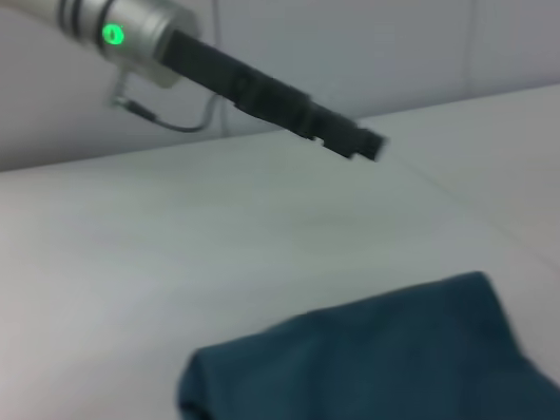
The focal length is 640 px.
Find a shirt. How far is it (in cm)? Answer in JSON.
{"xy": [377, 376], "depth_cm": 46.6}
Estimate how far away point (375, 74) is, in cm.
94.2
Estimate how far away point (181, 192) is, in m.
0.752
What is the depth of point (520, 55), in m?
0.999
